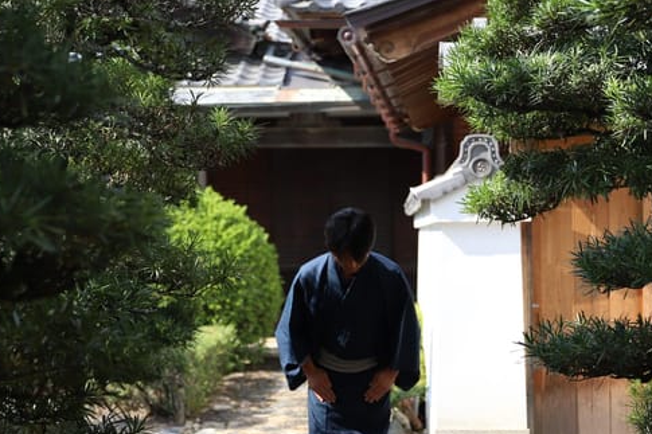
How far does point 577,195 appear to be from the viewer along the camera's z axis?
560 centimetres

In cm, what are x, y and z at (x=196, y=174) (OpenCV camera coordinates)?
(-76, -25, 699)

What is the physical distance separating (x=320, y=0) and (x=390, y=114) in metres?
1.58

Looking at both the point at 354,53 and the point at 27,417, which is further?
the point at 354,53

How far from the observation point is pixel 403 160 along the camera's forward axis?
16.4 metres

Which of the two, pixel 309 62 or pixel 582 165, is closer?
pixel 582 165

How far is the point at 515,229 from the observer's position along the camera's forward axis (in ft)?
27.0

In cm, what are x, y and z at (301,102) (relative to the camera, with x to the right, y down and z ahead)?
(-27, -129, 1351)

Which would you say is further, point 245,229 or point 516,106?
point 245,229

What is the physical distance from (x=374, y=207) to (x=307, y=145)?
168 cm

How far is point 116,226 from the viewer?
263 centimetres

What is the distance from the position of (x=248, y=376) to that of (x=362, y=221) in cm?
876

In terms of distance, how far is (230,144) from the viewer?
660cm

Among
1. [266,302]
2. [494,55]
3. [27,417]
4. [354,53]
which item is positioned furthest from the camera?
[266,302]

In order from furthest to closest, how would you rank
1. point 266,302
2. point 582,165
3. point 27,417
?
1. point 266,302
2. point 582,165
3. point 27,417

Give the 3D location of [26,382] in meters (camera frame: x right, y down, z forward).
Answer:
(-0.76, 0.42, 3.02)

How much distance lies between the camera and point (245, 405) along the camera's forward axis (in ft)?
41.5

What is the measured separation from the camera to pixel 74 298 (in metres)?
3.35

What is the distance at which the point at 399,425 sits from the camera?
10.4m

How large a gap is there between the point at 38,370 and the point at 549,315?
585 centimetres

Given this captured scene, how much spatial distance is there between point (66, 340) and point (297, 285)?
3.37 meters

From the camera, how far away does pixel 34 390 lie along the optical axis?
321 centimetres

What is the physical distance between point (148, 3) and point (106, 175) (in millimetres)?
988
